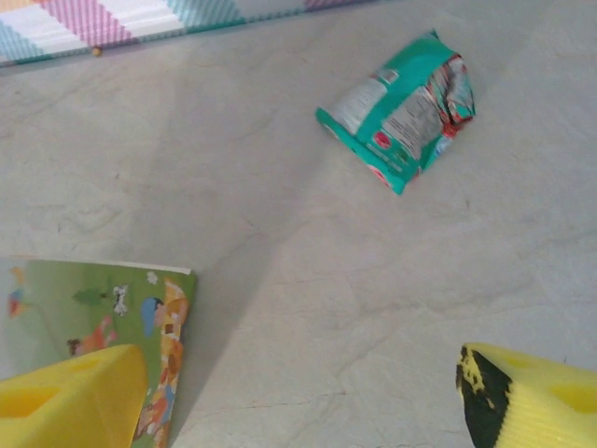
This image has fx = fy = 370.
Based on this photo, what's the distance between the spot at pixel 202,286 and the spot at pixel 172,171 in cm? Answer: 15.3
I want to know how far the teal packet at 401,112 is from the spot at pixel 202,382. (Unit: cm) Answer: 34.7
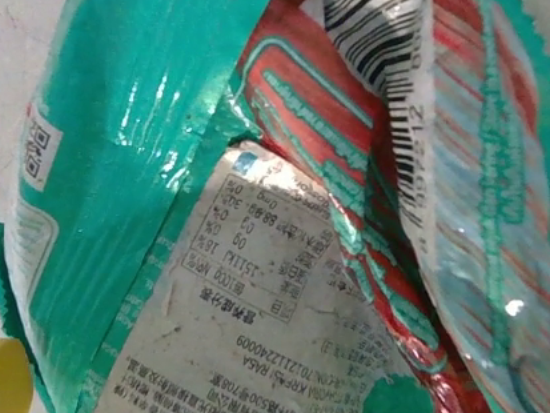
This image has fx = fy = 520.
Based on this photo, what's the distance between the spot at pixel 361,149 and the crumpled teal packet at 147,48 in cm? Answer: 3.1
I want to know how far the spot at pixel 185,321 is from the spot at pixel 264,193. (Unit: cm) Answer: 2.5
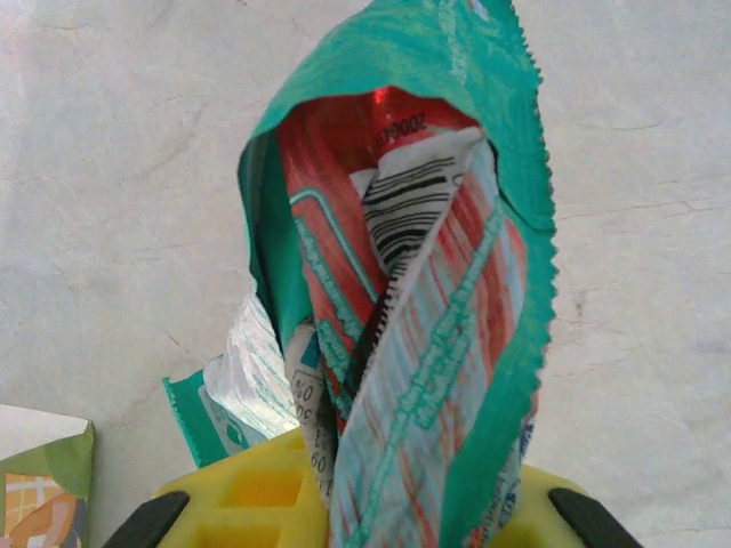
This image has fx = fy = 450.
Based on this photo, what's the distance between the spot at pixel 96,83 and the teal packet at 400,285 in cm? Answer: 32.3
I want to know how far the spot at pixel 336,50 is from the spot at pixel 350,343. (Unit: cm) Answer: 4.4
